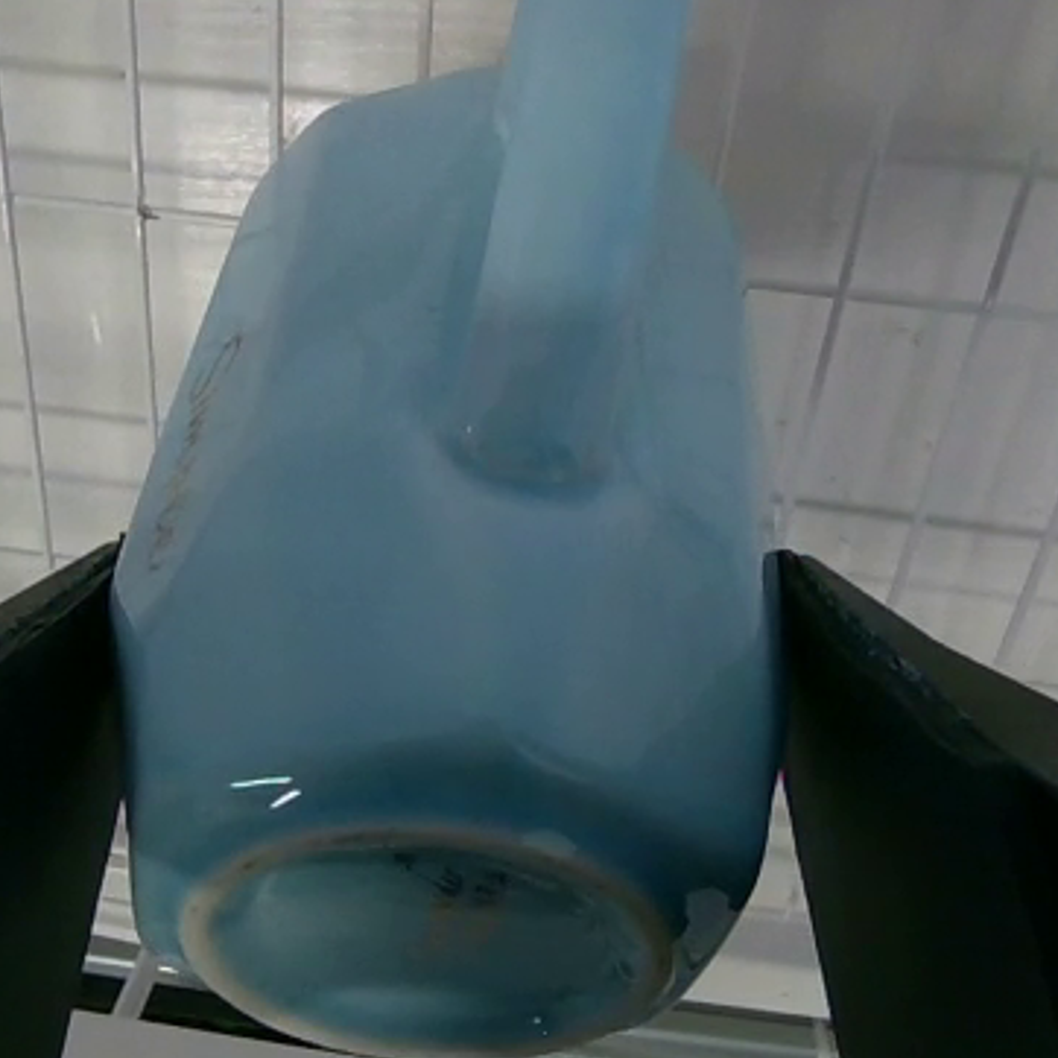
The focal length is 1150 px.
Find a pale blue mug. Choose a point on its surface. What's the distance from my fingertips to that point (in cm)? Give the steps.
Where the fingertips would meet: pixel (461, 573), depth ≈ 14.9 cm
Pale blue mug: pixel (442, 621), depth ≈ 9.5 cm
Forward = object depth - fingertip depth = 9.5 - 14.9 = -5.4 cm
Right of the fingertips ≈ 0.1 cm
Down from the fingertips ≈ -0.2 cm
Total distance = sqrt(forward^2 + right^2 + down^2) = sqrt((-5.4)^2 + 0.1^2 + (-0.2)^2) = 5.4 cm
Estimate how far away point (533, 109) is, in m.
0.11
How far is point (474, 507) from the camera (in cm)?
10.0
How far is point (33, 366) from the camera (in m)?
0.29
